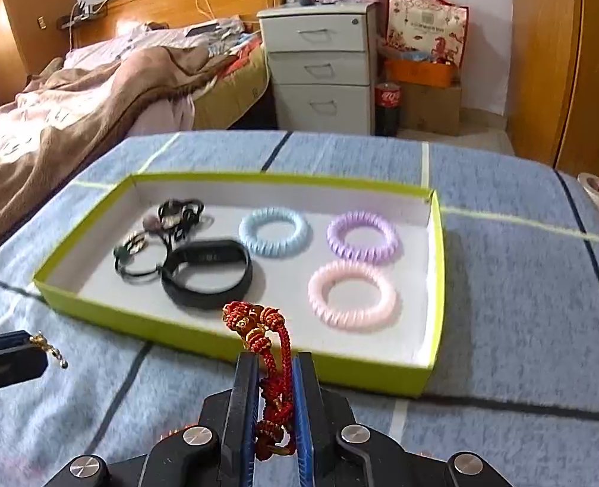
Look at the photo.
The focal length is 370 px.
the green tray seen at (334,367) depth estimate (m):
0.17
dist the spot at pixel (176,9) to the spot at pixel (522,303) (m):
2.00
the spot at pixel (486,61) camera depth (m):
1.38
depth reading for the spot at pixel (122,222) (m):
0.31
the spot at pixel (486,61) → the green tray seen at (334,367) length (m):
1.74
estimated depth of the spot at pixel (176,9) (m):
1.55
